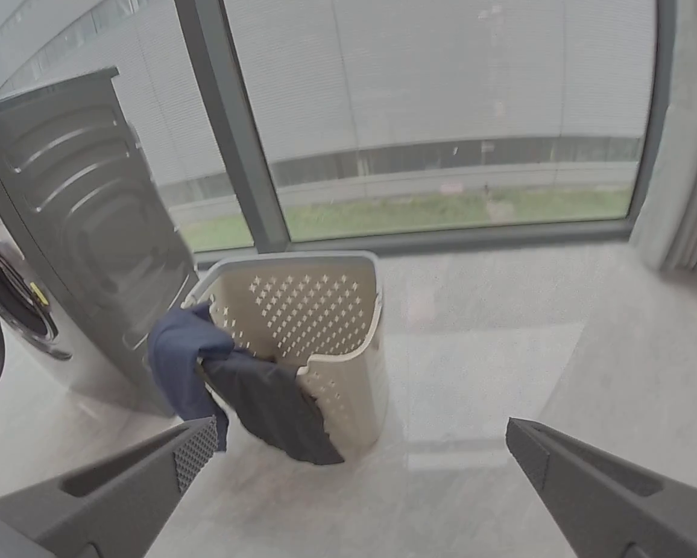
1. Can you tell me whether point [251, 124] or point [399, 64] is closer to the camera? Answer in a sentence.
In the depth comparison of point [251, 124] and point [399, 64], the closer one is point [399, 64].
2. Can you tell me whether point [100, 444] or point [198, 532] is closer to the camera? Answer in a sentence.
In the depth comparison of point [100, 444] and point [198, 532], the closer one is point [198, 532].
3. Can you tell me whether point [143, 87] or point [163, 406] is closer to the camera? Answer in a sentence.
In the depth comparison of point [143, 87] and point [163, 406], the closer one is point [163, 406].
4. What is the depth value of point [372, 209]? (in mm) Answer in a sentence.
The distance from the camera to point [372, 209] comes out to 1152 millimeters.
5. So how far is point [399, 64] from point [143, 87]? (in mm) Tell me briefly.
Point [399, 64] and point [143, 87] sit about 916 millimeters from each other.
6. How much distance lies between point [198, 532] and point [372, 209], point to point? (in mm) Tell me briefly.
As the crow flies, point [198, 532] to point [372, 209] is 1104 millimeters.
